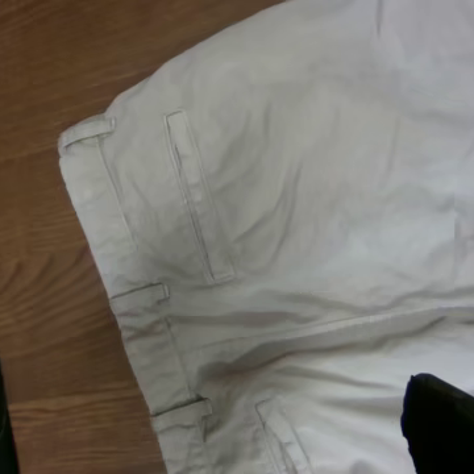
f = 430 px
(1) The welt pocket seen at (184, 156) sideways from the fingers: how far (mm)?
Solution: left by 15 mm
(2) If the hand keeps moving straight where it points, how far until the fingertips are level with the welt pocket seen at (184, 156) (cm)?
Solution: ~28.5 cm
